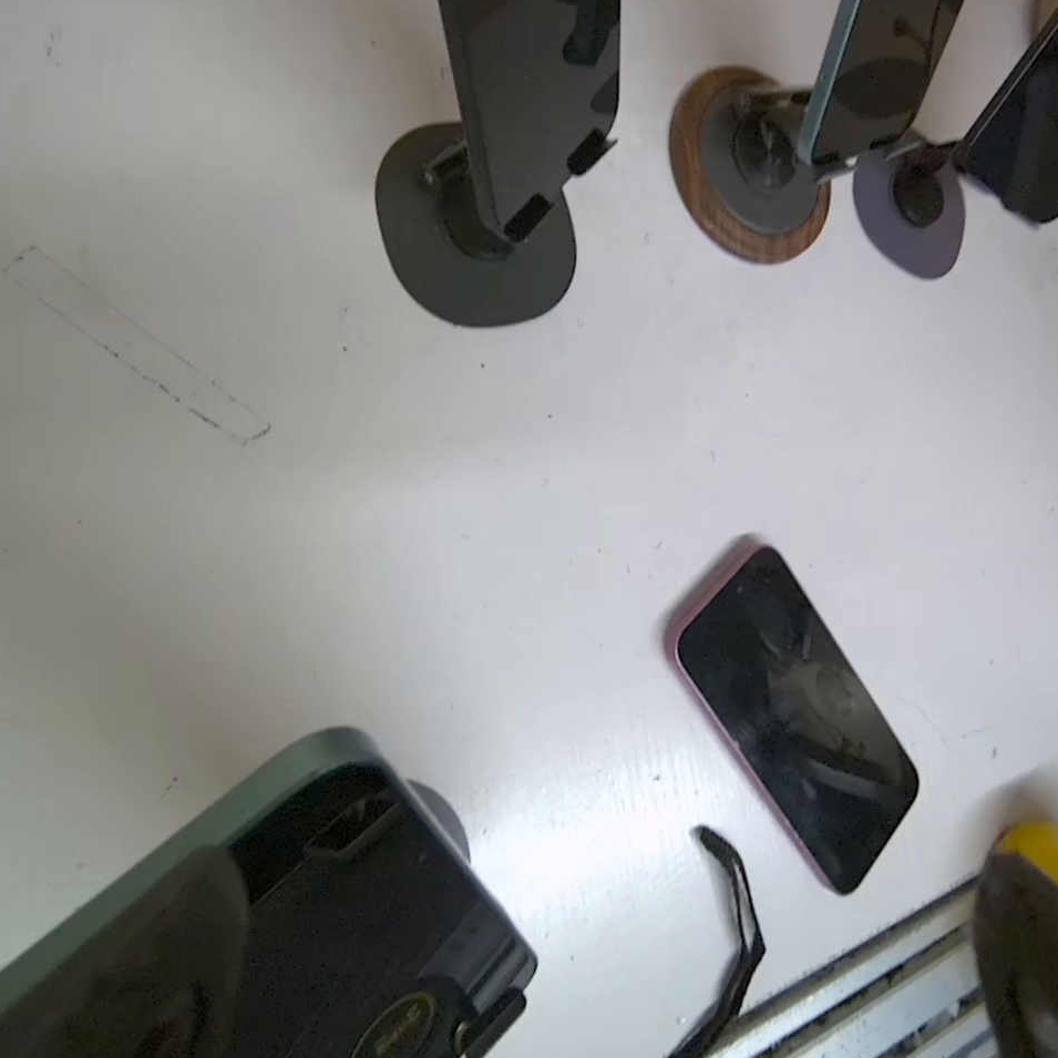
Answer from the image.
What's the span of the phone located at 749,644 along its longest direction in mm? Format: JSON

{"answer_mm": 146}

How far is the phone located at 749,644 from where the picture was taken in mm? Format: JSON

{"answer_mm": 324}

